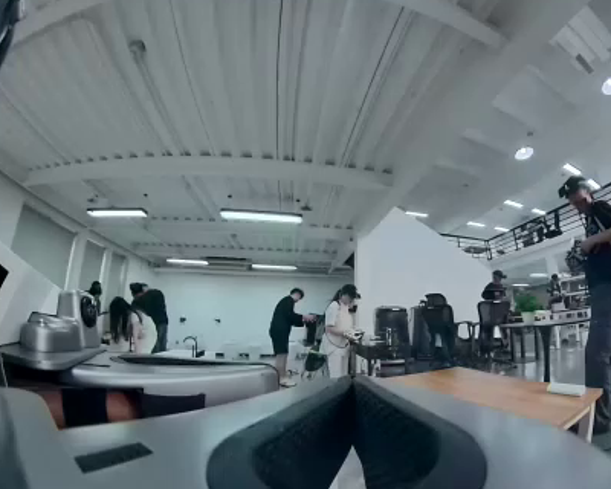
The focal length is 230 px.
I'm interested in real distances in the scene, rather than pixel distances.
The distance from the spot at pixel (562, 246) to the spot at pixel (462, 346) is 4.81 m.
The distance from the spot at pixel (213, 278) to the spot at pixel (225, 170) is 4.65 m.
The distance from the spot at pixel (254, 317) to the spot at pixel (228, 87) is 5.69 m.
